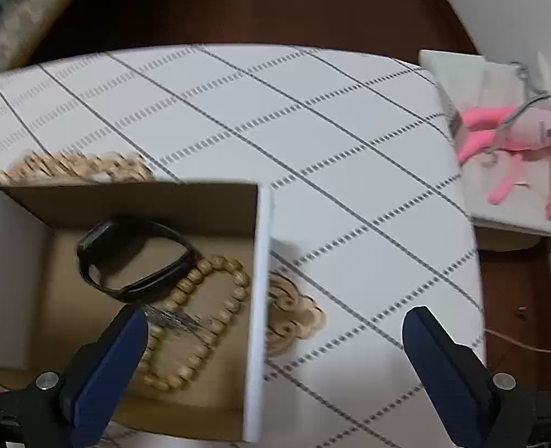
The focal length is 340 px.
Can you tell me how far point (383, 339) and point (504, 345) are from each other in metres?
0.622

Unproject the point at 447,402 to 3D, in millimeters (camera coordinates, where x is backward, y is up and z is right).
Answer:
(-72, -47, 45)

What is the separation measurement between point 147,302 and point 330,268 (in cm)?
11.8

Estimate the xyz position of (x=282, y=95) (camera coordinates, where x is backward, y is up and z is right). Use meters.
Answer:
(-0.268, 0.107, 0.006)

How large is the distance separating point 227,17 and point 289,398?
1113 millimetres

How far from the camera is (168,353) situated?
192 mm

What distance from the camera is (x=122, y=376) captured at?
0.083 m

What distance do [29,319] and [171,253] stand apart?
0.123 m

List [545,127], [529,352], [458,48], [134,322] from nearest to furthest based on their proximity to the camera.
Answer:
[134,322], [545,127], [529,352], [458,48]

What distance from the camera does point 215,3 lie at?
3.266 feet

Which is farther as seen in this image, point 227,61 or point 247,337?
point 227,61

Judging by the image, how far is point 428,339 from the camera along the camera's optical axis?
0.087 meters

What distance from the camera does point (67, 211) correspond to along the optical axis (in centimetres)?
19.2

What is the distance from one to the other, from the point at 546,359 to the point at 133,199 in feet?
2.793

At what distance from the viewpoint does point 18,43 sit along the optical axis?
373 millimetres

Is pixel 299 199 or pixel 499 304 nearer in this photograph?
pixel 299 199

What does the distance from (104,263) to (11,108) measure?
0.235m

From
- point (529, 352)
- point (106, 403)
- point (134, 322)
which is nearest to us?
point (106, 403)

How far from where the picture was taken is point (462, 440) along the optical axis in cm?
6.1

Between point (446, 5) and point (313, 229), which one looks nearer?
point (313, 229)

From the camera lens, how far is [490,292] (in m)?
0.635

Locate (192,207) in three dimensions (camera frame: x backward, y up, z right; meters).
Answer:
(-0.182, 0.009, -0.045)

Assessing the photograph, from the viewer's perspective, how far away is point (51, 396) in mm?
60
